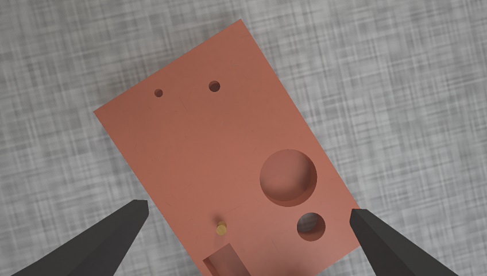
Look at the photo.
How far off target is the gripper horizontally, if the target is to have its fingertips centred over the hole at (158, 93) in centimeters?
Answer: 9.3
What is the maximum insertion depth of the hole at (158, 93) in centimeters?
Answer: 0.4
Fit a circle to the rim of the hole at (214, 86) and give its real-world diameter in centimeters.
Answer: 0.8
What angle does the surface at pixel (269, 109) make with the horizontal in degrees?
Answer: 0
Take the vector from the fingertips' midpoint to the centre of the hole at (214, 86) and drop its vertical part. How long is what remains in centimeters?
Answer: 7.7
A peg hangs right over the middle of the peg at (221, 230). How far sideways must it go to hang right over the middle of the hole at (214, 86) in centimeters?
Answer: 10.5
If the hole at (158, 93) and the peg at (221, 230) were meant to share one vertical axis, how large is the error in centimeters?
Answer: 11.0
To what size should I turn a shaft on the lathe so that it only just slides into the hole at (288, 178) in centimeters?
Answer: 4.4
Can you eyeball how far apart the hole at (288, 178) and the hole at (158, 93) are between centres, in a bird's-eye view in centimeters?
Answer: 11.6
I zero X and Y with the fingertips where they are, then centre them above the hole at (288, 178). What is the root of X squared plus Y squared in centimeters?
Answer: 3.4
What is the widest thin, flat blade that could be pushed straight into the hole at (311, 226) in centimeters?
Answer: 2.2
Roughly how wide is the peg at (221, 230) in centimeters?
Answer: 0.7
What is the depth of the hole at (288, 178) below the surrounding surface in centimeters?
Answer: 1.4
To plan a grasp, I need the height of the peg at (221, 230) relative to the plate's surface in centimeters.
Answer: 0.7
